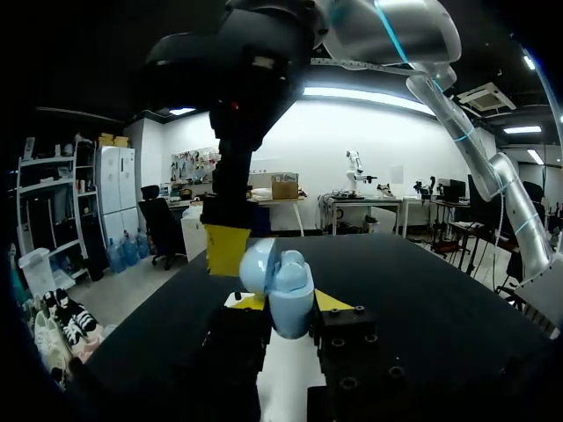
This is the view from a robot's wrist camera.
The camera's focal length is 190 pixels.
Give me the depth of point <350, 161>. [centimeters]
Somewhere near 273.1 cm.

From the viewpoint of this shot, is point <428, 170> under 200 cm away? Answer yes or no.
No.

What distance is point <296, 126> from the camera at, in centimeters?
Approximately 285.7 cm.

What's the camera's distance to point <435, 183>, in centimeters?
That's 280.4 cm.

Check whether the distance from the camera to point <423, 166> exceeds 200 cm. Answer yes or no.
Yes.

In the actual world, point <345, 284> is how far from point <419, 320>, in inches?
Just about 6.5 in.

